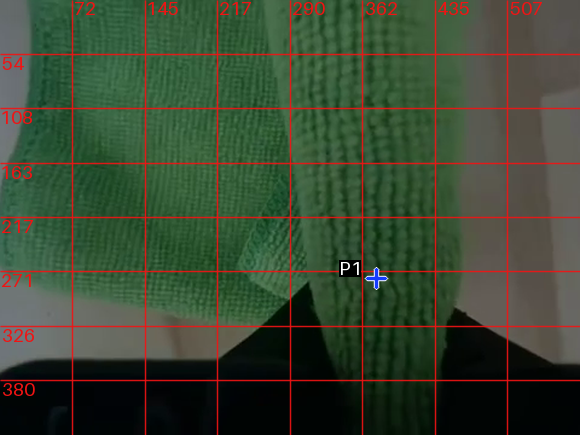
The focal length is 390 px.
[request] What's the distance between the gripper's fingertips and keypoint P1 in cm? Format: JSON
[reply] {"value_cm": 4.4}
